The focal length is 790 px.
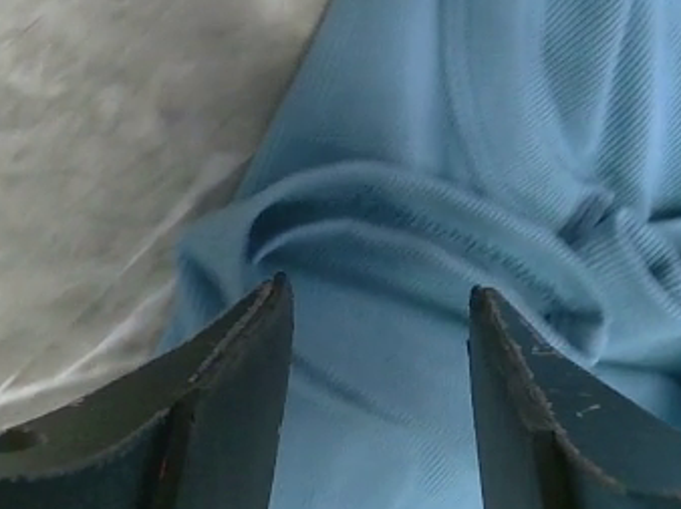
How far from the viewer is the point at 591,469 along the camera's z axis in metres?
0.07

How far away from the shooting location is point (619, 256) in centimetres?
19.5

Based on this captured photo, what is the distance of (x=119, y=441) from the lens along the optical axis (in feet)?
0.26

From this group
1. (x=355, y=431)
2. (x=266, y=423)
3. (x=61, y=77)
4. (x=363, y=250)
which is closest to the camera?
(x=266, y=423)

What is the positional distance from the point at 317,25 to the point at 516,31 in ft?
0.15

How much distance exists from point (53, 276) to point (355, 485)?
3.64 inches

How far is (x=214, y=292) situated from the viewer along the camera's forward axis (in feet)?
0.55

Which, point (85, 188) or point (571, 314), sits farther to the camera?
point (571, 314)

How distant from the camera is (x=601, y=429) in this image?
0.08 m

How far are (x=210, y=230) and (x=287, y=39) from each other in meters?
0.04

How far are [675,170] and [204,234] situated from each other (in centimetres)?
14.1

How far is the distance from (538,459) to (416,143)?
4.49 inches

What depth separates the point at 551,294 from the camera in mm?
201

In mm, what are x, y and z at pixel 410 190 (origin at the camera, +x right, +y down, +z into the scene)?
(16, -15, 175)

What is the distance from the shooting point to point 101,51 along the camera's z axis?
0.15 m

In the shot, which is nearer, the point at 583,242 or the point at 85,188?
the point at 85,188

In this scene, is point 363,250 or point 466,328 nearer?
point 363,250

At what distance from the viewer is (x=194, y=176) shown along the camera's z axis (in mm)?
174

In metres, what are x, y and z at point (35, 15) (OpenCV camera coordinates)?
(-0.055, -0.044, 0.145)

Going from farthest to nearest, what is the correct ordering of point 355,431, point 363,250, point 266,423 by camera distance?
point 355,431, point 363,250, point 266,423

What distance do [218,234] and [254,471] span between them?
0.06 m

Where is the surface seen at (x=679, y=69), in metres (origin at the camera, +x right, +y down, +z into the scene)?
(0.092, -0.050, 0.204)

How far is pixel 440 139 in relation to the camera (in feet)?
0.59
